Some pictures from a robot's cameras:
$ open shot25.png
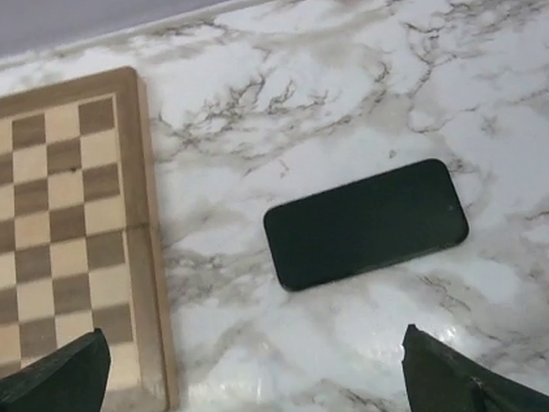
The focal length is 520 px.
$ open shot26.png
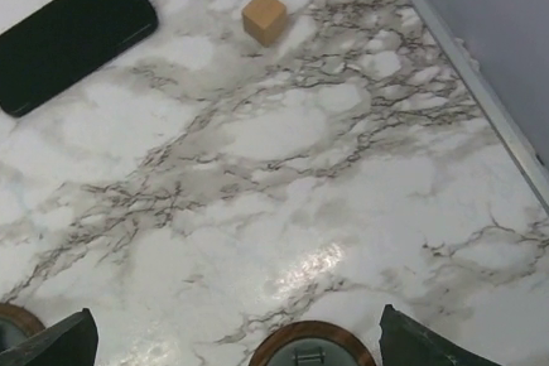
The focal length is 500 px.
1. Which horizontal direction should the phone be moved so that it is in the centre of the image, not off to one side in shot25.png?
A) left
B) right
A
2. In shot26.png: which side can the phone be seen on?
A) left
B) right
A
